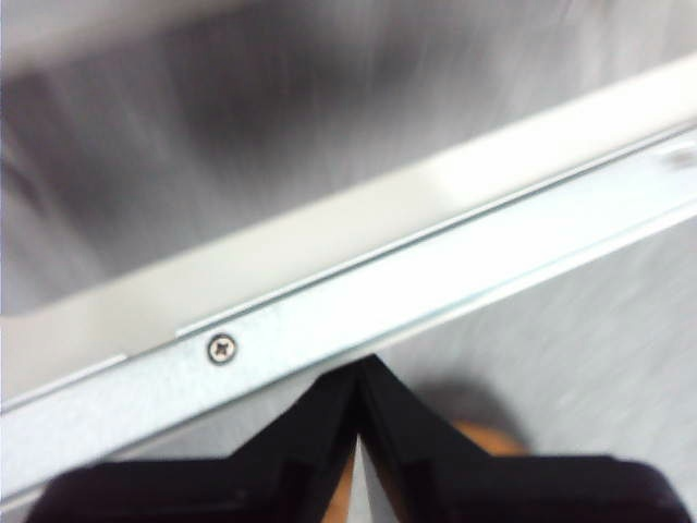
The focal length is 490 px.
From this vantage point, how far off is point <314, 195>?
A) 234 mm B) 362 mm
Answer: A
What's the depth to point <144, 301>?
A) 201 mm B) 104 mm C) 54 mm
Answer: A
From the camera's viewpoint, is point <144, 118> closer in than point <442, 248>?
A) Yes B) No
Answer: B
